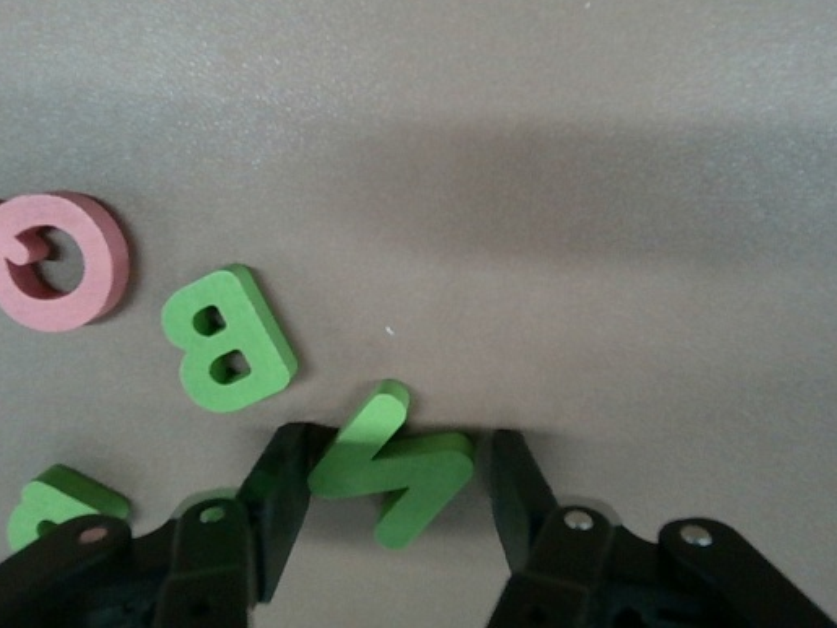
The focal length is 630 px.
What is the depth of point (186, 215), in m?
0.148
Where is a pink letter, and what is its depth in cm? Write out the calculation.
Position in the image: (5, 228)
Opposite edges: (39, 195), (56, 330)
Apparent size = sqrt((56 - 39)^2 + (330 - 195)^2) = 136 px
True size: about 3.2 cm
Depth = focal length * true size / apparent size = 630 * 3.2 / 136 = 14.8 cm
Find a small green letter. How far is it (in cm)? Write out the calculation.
Position in the image: (218, 318)
Opposite edges: (194, 282), (254, 402)
Apparent size = sqrt((254 - 194)^2 + (402 - 282)^2) = 134 px
True size: about 3.1 cm
Depth = focal length * true size / apparent size = 630 * 3.1 / 134 = 14.6 cm
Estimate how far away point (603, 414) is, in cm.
15.0
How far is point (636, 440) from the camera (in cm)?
15.1
